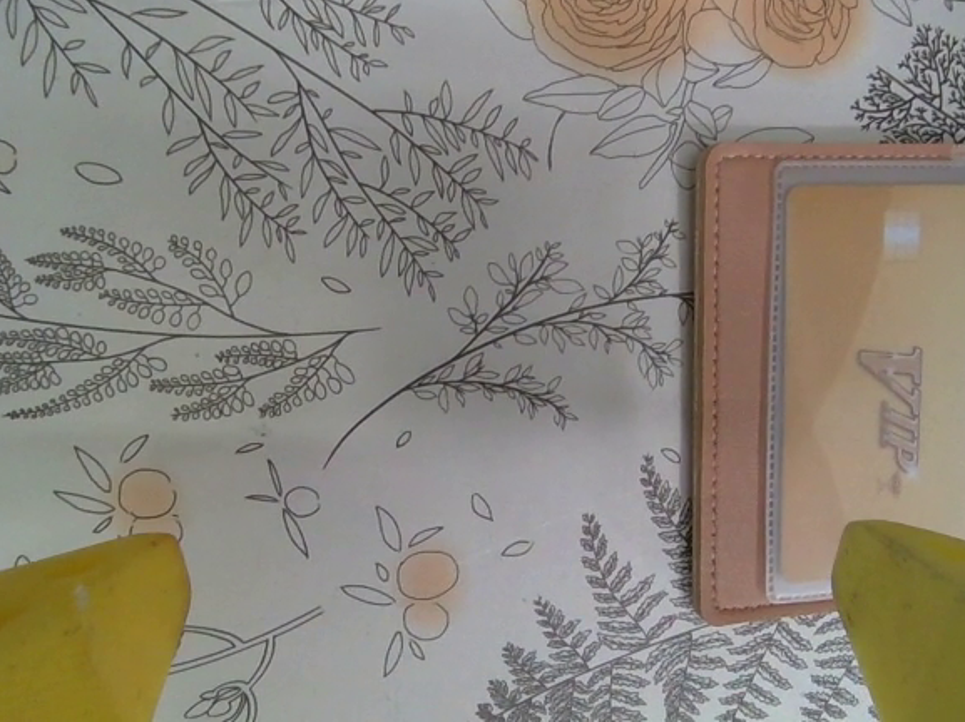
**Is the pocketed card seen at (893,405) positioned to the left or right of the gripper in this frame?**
right

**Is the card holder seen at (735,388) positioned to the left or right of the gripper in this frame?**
right

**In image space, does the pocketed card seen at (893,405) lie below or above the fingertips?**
above

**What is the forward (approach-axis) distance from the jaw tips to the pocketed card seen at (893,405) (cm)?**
5.1cm

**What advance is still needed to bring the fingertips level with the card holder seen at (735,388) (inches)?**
2.1in

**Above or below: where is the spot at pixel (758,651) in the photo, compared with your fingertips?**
below

